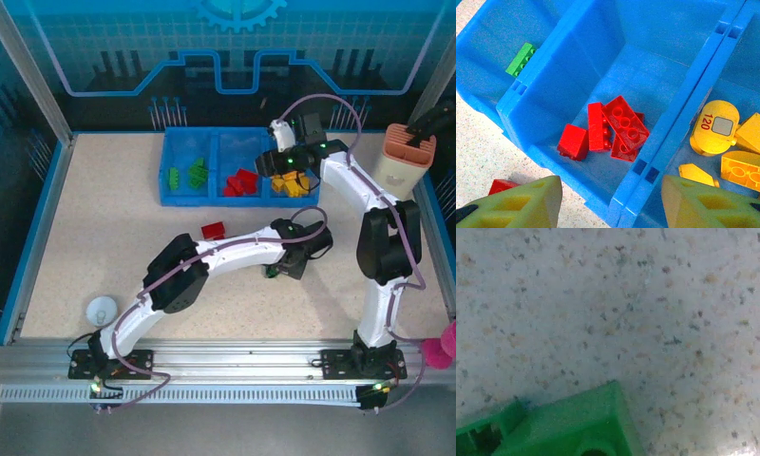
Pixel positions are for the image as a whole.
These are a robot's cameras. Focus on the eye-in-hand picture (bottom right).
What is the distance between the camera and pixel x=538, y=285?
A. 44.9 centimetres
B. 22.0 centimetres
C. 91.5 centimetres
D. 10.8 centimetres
D.

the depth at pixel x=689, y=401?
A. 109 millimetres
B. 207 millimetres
A.

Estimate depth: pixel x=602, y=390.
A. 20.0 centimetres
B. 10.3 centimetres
B.

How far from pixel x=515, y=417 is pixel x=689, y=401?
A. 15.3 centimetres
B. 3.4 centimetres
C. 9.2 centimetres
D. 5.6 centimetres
D.

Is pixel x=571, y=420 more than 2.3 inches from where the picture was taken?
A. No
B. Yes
B.

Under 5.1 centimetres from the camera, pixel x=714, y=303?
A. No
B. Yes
A.

